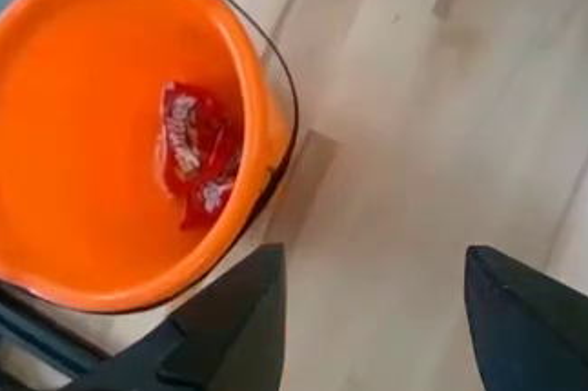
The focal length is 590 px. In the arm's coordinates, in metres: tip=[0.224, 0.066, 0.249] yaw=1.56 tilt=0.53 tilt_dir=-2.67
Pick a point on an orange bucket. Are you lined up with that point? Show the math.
Orange bucket: pixel (119, 28)
Going straight down, the gripper lands at: (454, 246)
Error right in the picture ≈ -0.169 m
Error up in the picture ≈ 0.119 m
Picture right, in the arm's axes = (cos(yaw), sin(yaw)) = (cos(1.56), sin(1.56)) = (0.011, 1.000)
Picture up, in the arm's axes = (-sin(yaw), cos(yaw)) = (-1.000, 0.011)
Move = error right × picture right + error up × picture up = -0.169 × (0.011, 1.000) + 0.119 × (-1.000, 0.011) = (-0.121, -0.168) m
Target = tip + move = (0.224, 0.066) + (-0.121, -0.168) = (0.103, -0.102) m
Distance to move = √((-0.121)² + (-0.168)²) = 0.207 m
Lined up (within 0.02 m)? 0.207 ≥ 0.02, so no
